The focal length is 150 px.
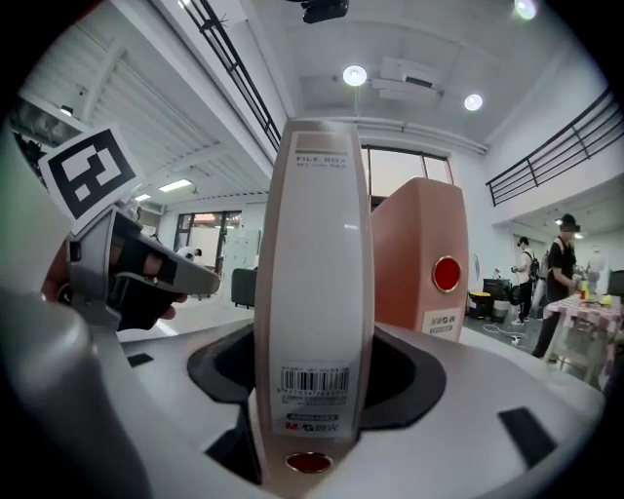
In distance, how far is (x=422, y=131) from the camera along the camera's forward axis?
9.615ft

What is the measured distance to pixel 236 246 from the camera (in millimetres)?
3173

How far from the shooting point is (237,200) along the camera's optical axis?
3.745 m

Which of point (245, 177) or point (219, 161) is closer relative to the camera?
point (219, 161)

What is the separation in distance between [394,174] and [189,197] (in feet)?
20.388

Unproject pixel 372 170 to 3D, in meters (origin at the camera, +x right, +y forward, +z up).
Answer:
(1.602, 3.665, 2.151)

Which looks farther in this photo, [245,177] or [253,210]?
[253,210]

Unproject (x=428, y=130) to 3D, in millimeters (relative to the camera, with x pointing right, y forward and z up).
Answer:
(3157, 2821, 3276)

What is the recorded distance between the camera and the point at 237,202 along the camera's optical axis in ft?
12.285

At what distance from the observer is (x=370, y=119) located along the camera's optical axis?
3.021 metres

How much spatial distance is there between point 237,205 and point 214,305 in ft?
12.933

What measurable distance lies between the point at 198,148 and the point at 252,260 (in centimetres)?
240.8

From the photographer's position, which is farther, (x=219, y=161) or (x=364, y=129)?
(x=364, y=129)

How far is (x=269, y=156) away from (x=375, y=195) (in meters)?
2.717

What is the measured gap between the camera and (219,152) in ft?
5.779

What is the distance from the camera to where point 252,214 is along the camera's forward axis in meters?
3.664

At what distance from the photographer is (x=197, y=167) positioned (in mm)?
2294

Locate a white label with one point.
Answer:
(312, 389)
